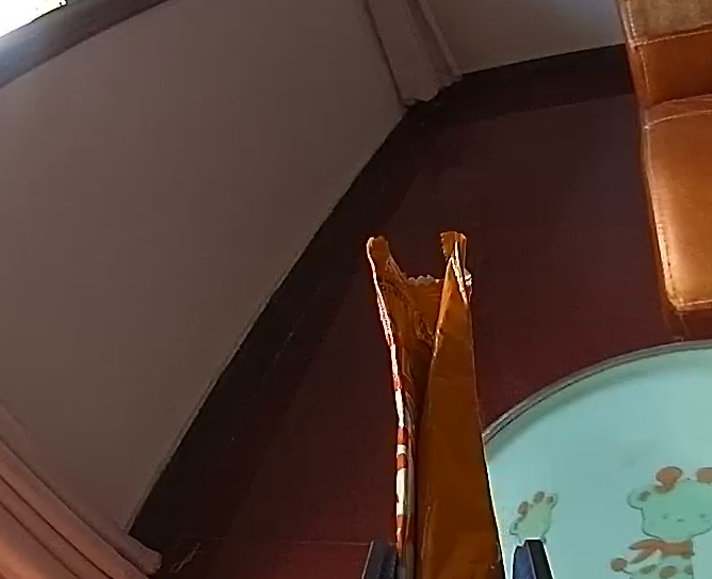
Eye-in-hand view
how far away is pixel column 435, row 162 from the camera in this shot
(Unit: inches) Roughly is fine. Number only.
91
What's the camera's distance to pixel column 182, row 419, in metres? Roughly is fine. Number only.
1.28
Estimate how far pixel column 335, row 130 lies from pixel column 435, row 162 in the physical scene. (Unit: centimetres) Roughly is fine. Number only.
45
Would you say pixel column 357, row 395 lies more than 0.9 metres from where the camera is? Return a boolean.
True
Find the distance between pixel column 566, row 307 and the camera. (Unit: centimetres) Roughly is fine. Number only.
135
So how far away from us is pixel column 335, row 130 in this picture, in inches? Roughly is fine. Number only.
80
